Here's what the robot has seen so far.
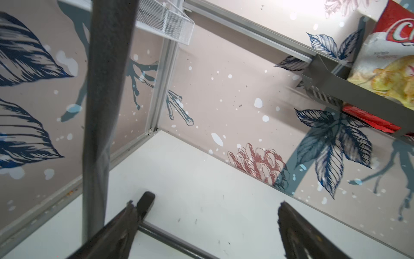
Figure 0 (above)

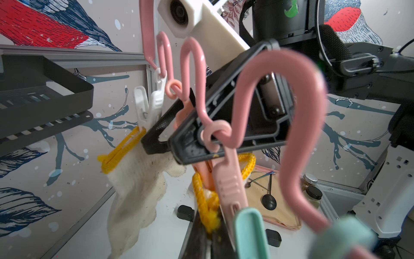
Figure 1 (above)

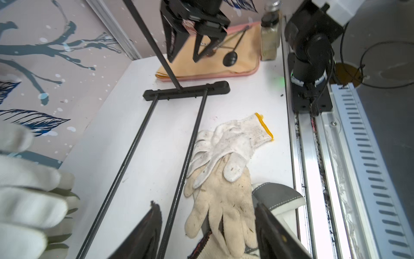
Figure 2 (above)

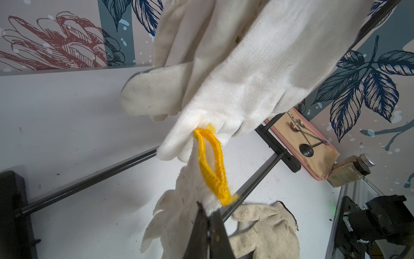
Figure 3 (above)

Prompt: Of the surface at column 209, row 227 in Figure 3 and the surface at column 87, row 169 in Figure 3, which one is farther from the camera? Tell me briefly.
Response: The surface at column 87, row 169 in Figure 3 is deeper.

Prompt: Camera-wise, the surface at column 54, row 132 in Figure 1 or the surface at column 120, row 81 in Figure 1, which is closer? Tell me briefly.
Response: I'd say the surface at column 54, row 132 in Figure 1.

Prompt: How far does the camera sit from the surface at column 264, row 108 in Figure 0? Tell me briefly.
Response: 52.3cm, roughly.

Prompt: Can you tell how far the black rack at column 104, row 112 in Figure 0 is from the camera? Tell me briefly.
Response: The camera is 7.6cm from the black rack at column 104, row 112 in Figure 0.

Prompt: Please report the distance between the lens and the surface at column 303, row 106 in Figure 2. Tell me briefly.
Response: I'd say 32.1cm.

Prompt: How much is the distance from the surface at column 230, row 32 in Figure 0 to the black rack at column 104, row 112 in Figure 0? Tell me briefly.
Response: About 48.5cm, straight-line.

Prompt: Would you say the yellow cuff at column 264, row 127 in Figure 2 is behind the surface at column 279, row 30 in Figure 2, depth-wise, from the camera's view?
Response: no

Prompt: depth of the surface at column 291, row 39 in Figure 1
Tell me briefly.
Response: I'd estimate 14.8cm.

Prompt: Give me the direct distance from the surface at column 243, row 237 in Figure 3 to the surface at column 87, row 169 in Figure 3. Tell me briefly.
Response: Straight line: 32.0cm.

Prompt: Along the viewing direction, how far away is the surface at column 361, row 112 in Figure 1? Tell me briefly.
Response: 55.4cm, roughly.

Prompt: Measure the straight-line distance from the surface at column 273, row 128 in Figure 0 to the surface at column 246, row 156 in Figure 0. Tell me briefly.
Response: That's roughly 14.4cm.

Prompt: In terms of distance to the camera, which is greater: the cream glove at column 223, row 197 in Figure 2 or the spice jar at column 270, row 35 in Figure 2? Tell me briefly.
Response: Probably the spice jar.

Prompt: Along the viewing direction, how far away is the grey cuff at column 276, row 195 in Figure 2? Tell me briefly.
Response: 23.3cm from the camera.

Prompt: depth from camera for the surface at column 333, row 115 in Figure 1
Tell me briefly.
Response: It's roughly 57.8cm from the lens.

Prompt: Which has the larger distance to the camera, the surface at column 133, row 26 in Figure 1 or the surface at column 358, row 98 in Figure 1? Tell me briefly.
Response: My answer is the surface at column 133, row 26 in Figure 1.

